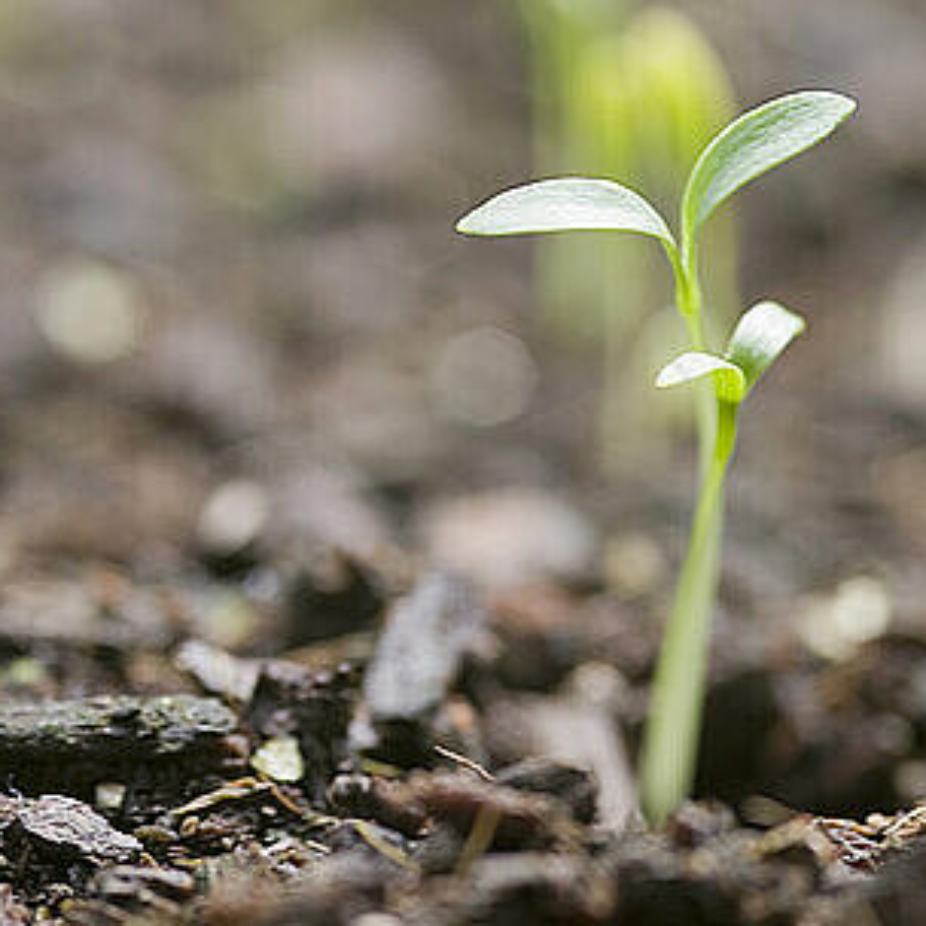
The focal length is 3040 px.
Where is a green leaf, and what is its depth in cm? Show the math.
Pixel: (568, 211)
Endpoints: (464, 214), (665, 220)
Size in pixels = sqrt((665 - 464)^2 + (220 - 214)^2) = 201 px
Real size: about 1.1 cm
Depth = focal length * real size / size in pixels = 3040 * 1.1 / 201 = 16.6 cm
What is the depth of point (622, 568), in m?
0.23
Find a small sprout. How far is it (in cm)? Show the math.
Pixel: (696, 373)
Endpoints: (659, 817), (732, 123)
Size in pixels = sqrt((732 - 659)^2 + (817 - 123)^2) = 698 px
Real size: about 4.0 cm
Depth = focal length * real size / size in pixels = 3040 * 4.0 / 698 = 17.4 cm
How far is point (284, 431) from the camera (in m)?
0.24
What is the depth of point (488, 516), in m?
0.23
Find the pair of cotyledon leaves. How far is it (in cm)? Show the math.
Pixel: (696, 208)
Endpoints: (458, 229), (854, 111)
Size in pixels = sqrt((854 - 458)^2 + (229 - 111)^2) = 413 px
Real size: about 2.4 cm
Depth = focal length * real size / size in pixels = 3040 * 2.4 / 413 = 17.7 cm
